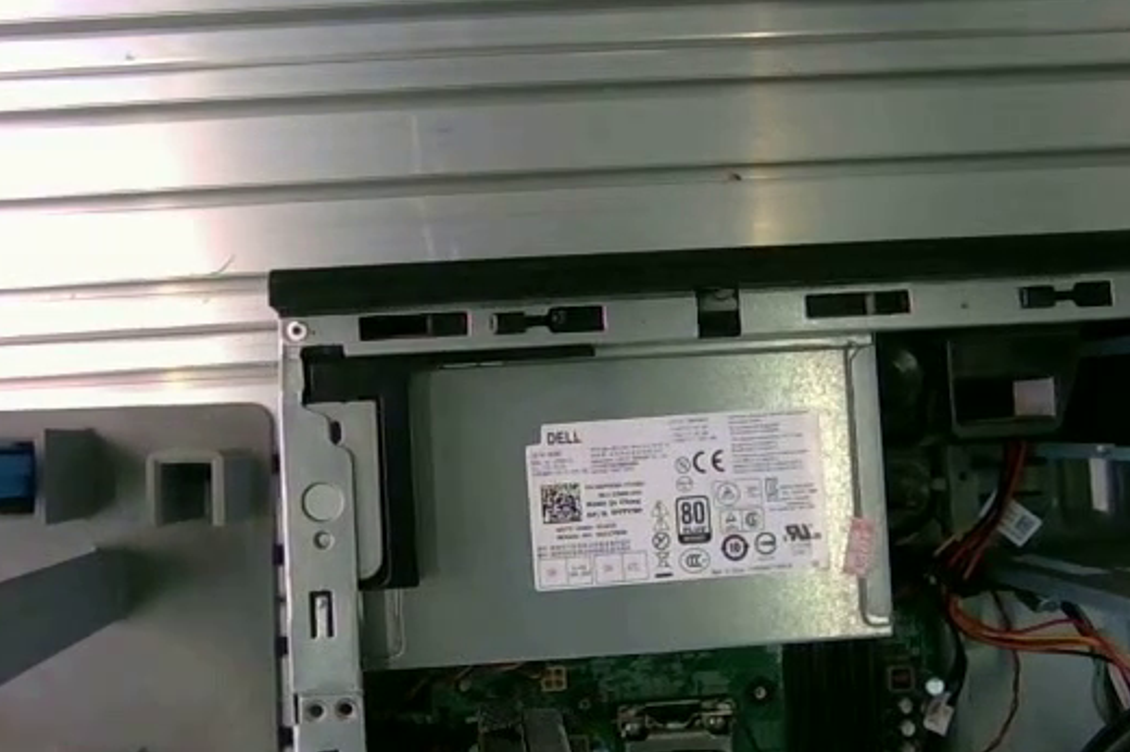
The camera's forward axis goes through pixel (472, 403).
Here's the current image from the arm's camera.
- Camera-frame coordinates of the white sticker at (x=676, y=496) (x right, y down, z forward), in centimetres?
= [5.3, 2.4, 22.1]
